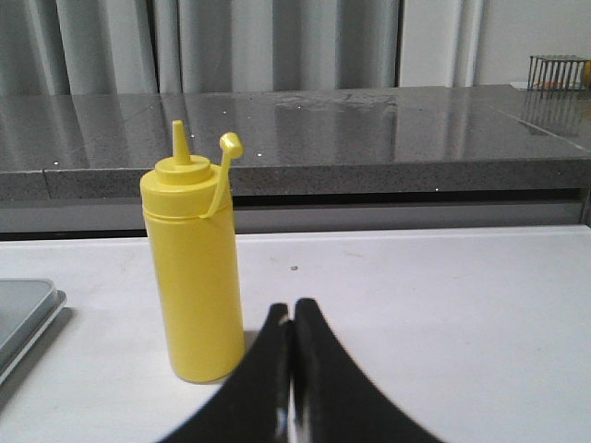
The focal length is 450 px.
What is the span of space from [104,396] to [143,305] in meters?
0.123

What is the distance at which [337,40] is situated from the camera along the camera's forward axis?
110.0cm

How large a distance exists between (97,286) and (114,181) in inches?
5.54

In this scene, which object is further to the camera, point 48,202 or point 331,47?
point 331,47

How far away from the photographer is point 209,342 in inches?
13.20

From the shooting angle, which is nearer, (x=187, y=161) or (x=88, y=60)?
(x=187, y=161)

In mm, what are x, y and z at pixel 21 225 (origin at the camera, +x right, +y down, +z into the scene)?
(-357, 19, 605)

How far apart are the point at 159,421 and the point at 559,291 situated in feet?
1.295

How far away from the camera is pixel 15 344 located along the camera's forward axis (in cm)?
37.3

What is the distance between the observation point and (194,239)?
300mm

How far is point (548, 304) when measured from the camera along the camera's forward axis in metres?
0.444

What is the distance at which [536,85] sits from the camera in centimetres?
108.4

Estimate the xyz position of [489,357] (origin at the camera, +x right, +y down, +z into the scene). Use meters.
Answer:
(0.163, 0.121, 0.378)

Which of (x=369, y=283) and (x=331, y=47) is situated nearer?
(x=369, y=283)

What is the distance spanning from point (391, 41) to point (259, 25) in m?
0.321

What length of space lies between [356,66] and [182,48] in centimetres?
43.0

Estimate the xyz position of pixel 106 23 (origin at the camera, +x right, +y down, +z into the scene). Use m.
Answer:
(-0.438, -0.442, 1.082)

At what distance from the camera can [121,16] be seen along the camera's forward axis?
1.065 m

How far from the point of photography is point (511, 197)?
23.59 inches

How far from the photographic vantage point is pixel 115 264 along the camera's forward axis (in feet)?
1.783

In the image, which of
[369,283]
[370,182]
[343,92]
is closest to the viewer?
[369,283]

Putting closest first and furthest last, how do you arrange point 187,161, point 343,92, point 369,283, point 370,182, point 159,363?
point 187,161, point 159,363, point 369,283, point 370,182, point 343,92

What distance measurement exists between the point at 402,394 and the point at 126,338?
0.246 metres
